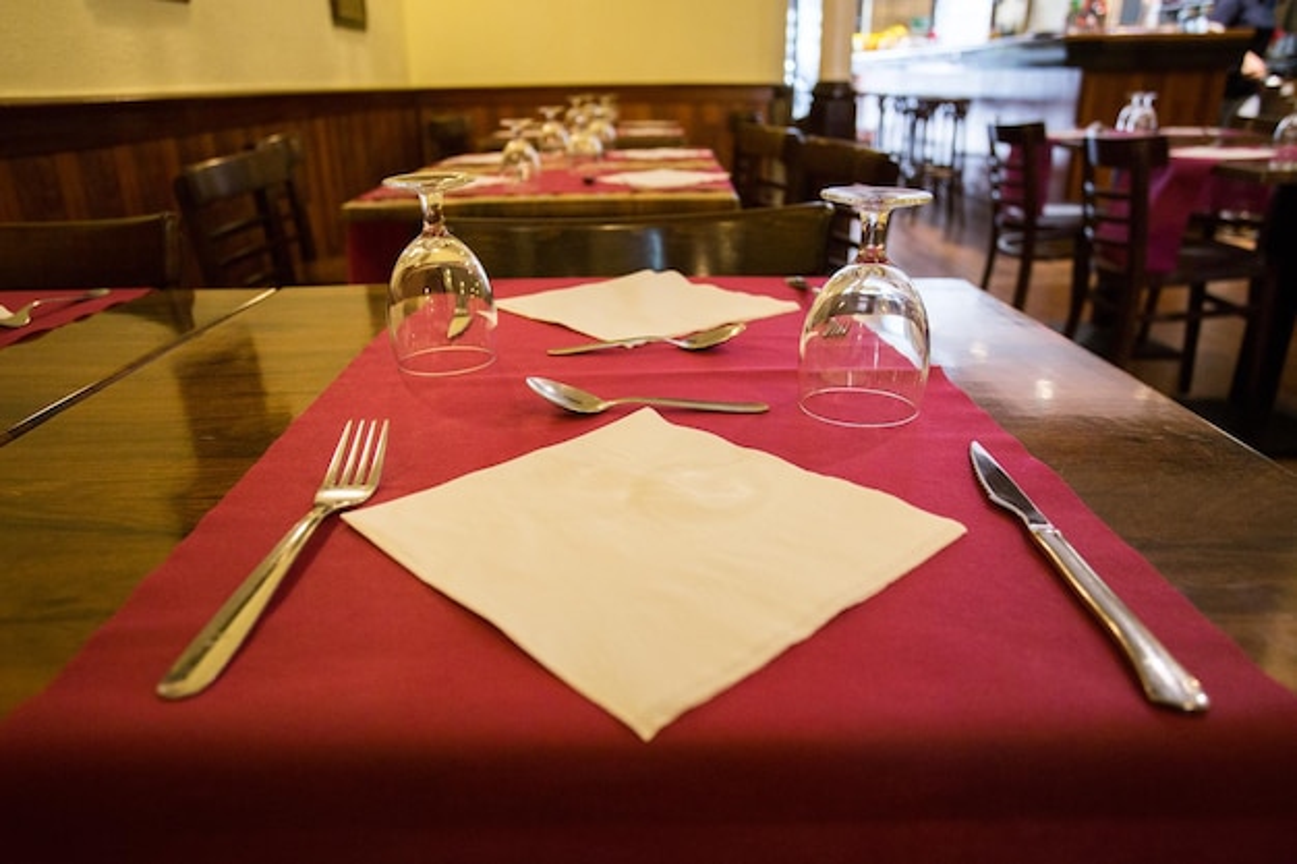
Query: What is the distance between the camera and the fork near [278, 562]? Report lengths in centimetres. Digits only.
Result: 44.4
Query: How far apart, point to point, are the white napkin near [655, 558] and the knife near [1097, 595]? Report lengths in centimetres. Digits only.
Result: 17.8
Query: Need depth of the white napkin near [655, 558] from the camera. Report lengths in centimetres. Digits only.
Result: 44.3
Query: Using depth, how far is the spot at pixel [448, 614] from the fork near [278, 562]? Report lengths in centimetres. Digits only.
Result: 8.4
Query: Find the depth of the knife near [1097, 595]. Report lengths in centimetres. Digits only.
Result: 41.1
